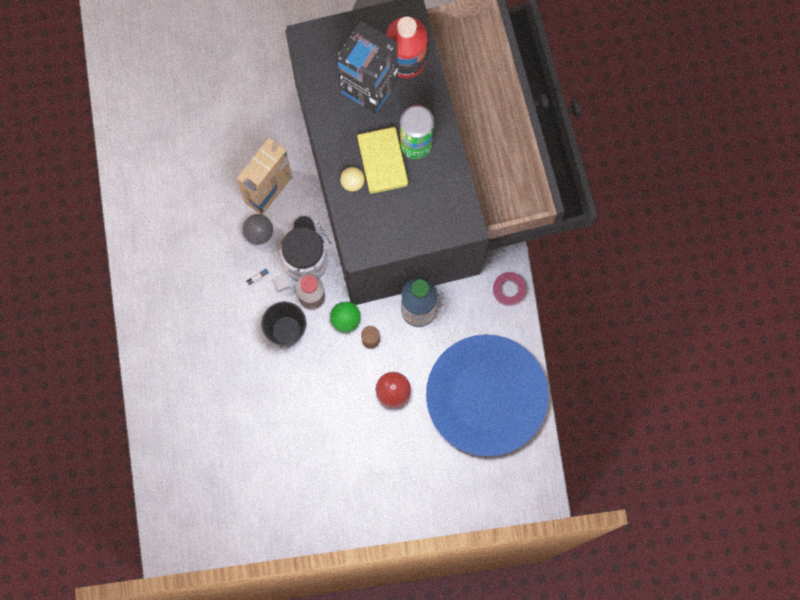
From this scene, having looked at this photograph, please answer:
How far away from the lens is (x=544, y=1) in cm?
399.5

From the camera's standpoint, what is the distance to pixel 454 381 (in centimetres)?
297.2

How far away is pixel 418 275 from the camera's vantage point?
288.2cm

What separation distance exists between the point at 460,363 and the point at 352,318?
0.696ft

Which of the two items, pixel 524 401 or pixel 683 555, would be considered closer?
pixel 524 401

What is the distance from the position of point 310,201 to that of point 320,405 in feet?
1.243

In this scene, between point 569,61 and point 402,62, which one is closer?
point 402,62

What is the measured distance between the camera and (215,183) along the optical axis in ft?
9.995

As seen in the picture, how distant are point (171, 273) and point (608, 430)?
1237 mm

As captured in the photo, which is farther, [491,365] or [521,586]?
[521,586]

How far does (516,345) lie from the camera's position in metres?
2.968

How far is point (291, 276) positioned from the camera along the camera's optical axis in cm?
298.6

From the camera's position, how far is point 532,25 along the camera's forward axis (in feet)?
9.617

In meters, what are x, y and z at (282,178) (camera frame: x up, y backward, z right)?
(0.220, -2.985, -0.212)

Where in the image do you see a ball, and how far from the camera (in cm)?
[345,316], 294.1 cm

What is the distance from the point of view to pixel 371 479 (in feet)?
9.649

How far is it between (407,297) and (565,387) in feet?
3.462

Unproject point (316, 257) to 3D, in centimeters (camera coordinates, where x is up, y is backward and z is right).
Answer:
(7.4, -289.1, -14.6)
